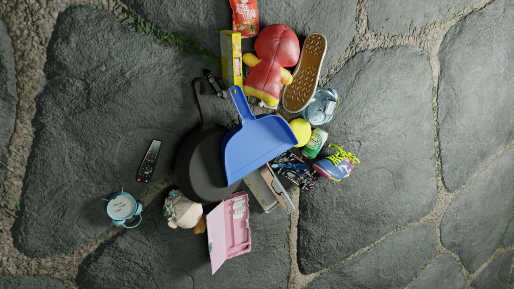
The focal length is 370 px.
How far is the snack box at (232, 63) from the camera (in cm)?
94.7
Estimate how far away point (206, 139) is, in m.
0.979
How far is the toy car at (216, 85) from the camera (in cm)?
96.7
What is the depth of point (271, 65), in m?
0.928
